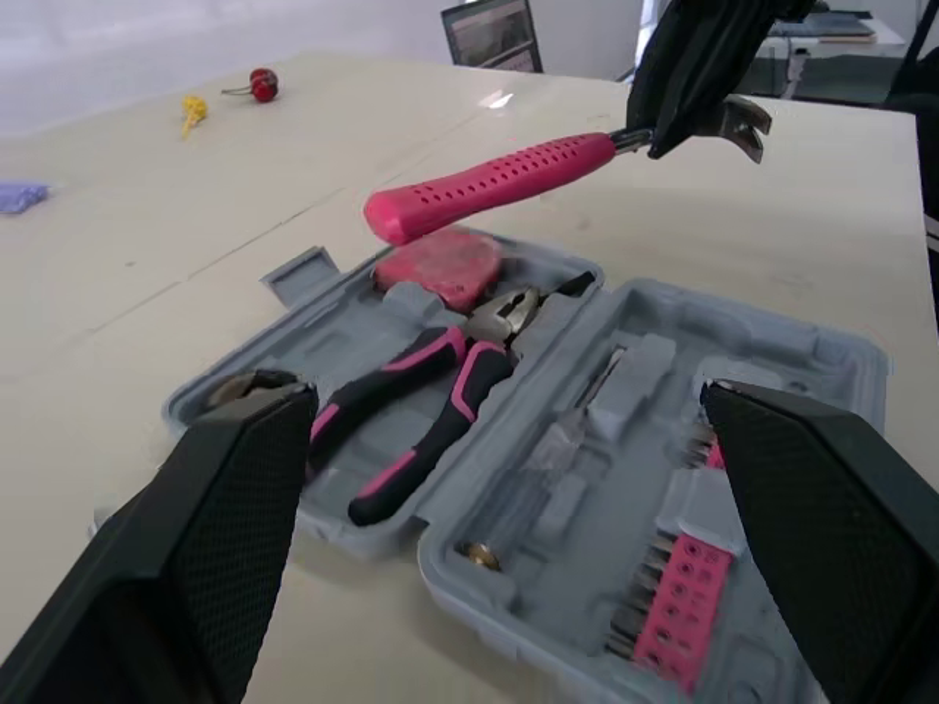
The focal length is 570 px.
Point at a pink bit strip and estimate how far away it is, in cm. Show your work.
Position in the image: (672, 641)
Opposite edges: (653, 601), (711, 623)
Apparent size = √((711 − 653)² + (623 − 601)²) = 62 px
Actual size ≈ 1.7 cm
Depth = focal length × actual size / apparent size = 570 × 1.7 / 62 = 15.6 cm
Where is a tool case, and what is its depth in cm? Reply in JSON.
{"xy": [631, 490], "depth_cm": 20.8}
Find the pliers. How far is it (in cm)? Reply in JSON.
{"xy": [477, 343], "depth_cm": 26.3}
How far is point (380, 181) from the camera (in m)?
0.468
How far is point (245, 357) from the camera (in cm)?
26.4
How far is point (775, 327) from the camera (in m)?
0.270
